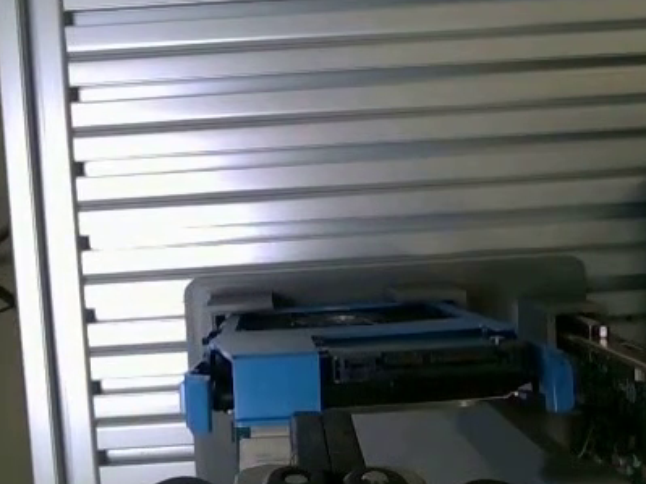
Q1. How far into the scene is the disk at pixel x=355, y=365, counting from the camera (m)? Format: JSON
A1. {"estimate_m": 0.194}

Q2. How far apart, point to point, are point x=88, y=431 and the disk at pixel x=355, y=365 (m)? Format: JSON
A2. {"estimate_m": 0.213}

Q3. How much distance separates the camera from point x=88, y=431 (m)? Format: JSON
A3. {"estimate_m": 0.340}

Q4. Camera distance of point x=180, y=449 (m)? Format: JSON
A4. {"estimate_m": 0.346}

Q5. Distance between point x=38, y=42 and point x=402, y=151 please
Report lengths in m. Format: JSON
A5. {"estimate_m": 0.206}

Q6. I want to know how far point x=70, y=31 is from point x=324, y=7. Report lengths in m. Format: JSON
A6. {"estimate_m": 0.137}

